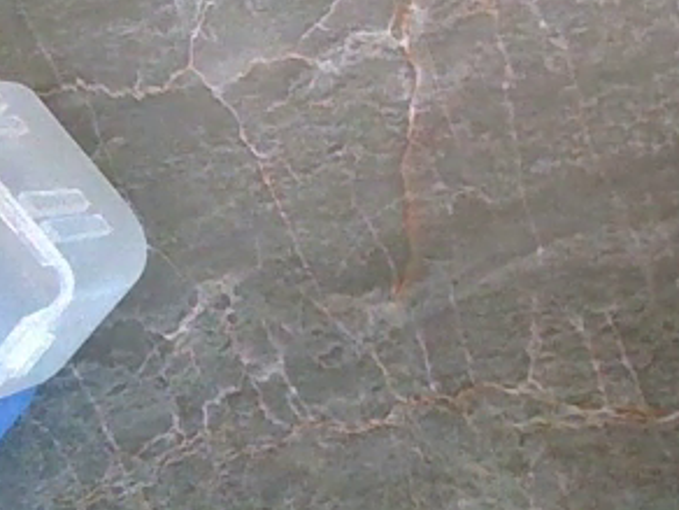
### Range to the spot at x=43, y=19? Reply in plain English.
It's roughly 5.6 in from the lens.

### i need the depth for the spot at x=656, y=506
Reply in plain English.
It's 4.3 in away.

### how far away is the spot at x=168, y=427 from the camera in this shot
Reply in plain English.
Depth: 5.6 in.

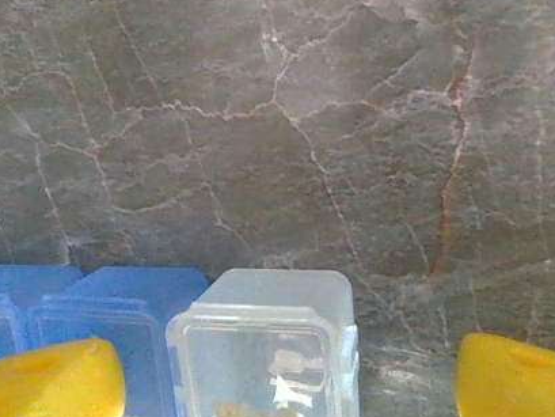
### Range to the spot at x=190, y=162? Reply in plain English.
It's roughly 4.1 in from the lens.

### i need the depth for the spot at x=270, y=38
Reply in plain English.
It's 3.7 in away.

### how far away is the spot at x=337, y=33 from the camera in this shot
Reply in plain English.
Depth: 3.6 in.

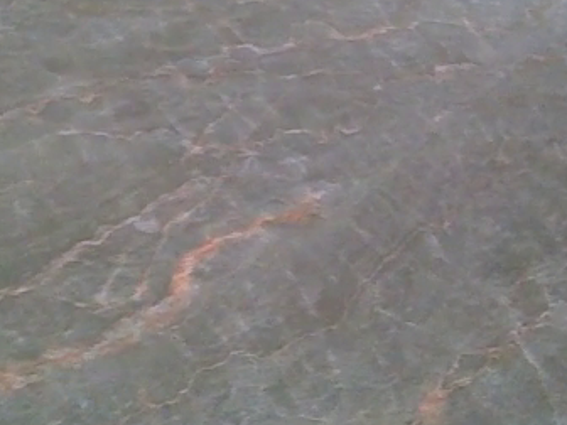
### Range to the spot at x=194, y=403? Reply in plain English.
It's roughly 9.7 in from the lens.

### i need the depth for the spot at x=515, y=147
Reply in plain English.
It's 15.2 in away.

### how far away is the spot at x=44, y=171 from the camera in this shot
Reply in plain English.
Depth: 10.8 in.

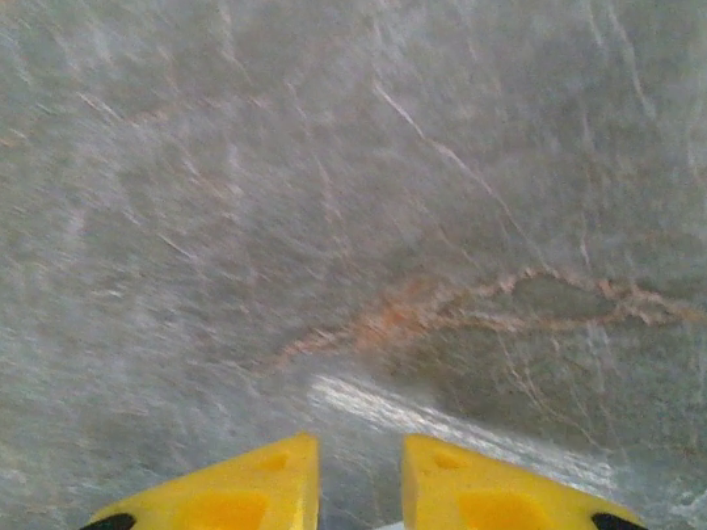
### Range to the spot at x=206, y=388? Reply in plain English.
It's roughly 4.9 in from the lens.

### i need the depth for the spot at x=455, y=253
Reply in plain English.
It's 3.6 in away.

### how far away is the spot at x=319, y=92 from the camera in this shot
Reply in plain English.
Depth: 3.7 in.

